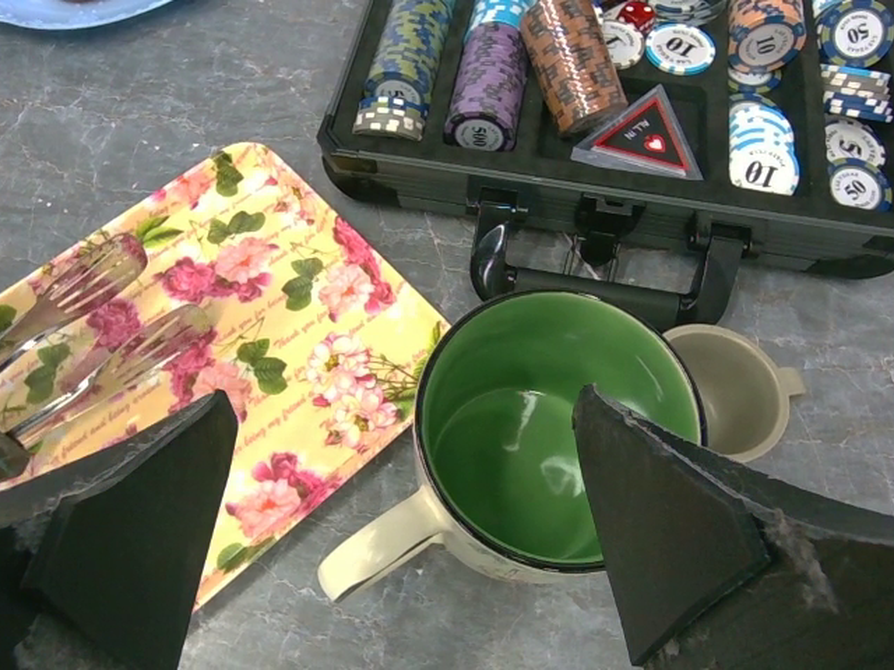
If a perception system reported the green-lined mug's side relative to the gripper in the camera view without error, which side would it report, right or left? Right
Looking through the wrist camera, on which side of the gripper would you find the green-lined mug: right or left? Right
